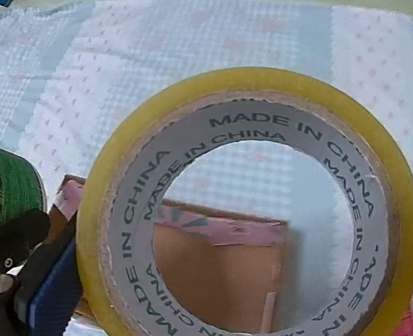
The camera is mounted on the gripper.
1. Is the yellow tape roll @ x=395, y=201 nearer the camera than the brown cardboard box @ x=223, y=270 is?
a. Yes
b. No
a
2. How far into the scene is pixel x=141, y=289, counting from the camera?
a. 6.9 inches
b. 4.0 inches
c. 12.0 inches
b
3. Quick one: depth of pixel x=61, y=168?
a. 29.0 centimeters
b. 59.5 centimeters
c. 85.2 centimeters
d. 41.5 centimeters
b
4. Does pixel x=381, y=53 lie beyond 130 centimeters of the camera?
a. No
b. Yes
a
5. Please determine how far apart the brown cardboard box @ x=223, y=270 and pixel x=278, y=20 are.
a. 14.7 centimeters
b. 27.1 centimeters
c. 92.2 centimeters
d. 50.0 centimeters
d
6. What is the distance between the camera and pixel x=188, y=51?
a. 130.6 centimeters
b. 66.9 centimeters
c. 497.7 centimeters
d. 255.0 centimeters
b
